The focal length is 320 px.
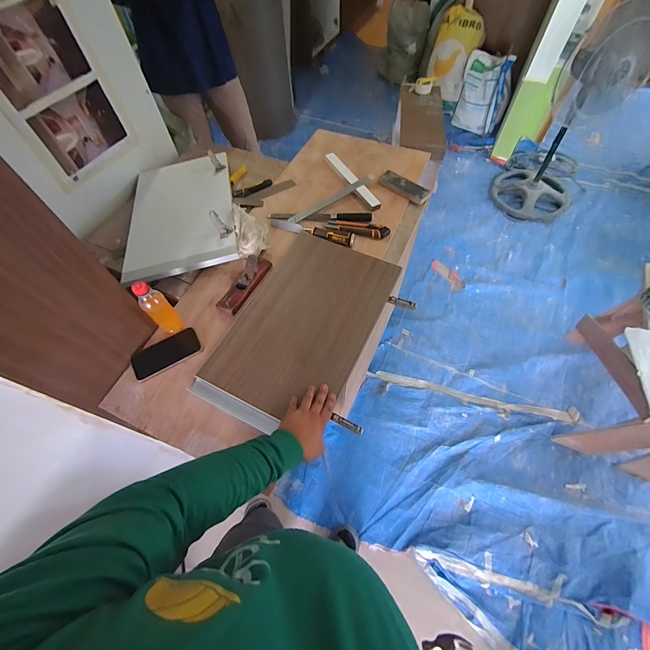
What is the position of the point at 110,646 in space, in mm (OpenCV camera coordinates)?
(-119, 179, 176)

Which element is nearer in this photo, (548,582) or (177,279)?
(177,279)

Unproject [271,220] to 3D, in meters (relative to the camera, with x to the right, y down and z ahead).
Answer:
(-0.170, -0.329, 1.002)

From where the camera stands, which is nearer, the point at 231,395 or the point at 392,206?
the point at 231,395

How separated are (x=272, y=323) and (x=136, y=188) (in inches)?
30.10

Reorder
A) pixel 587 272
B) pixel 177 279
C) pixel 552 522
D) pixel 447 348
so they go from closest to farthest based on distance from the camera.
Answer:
pixel 177 279
pixel 552 522
pixel 447 348
pixel 587 272

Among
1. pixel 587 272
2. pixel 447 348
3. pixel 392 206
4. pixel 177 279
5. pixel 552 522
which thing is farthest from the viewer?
pixel 587 272

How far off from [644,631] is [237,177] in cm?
203.3

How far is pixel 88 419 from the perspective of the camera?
28.82 inches

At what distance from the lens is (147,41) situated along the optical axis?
1.257m

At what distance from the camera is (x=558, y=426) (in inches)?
55.56

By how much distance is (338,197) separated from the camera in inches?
41.37

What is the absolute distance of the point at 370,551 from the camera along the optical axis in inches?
46.56

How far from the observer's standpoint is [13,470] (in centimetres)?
63.7

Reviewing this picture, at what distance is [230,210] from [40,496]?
832 millimetres

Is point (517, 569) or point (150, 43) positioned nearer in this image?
point (517, 569)

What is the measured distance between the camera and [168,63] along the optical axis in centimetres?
131.3

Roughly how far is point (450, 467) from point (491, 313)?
0.865 m

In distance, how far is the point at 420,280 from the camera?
6.073 ft

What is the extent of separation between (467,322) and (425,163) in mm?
908

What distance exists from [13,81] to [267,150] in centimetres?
195.6

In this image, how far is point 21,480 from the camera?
0.655 metres

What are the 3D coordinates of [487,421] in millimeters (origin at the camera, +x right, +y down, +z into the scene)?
(725, 429, 1416)
